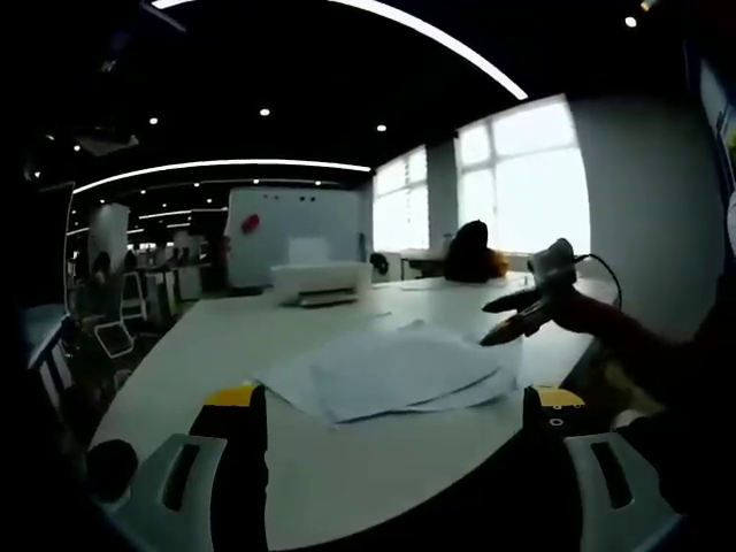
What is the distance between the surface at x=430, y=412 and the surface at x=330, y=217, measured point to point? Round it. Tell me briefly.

Measured point to point, the surface at x=430, y=412 and the surface at x=330, y=217 are 141 centimetres apart.

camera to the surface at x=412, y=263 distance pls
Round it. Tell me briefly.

The range from the camera to the surface at x=412, y=263 is 356 centimetres.

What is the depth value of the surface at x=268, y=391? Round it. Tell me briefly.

Along the camera's viewing axis, the surface at x=268, y=391 is 31 centimetres out.

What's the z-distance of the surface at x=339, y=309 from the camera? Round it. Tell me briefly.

The surface at x=339, y=309 has a depth from the camera of 83 centimetres.

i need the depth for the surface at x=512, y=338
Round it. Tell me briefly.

The distance from the camera to the surface at x=512, y=338 is 30 centimetres.

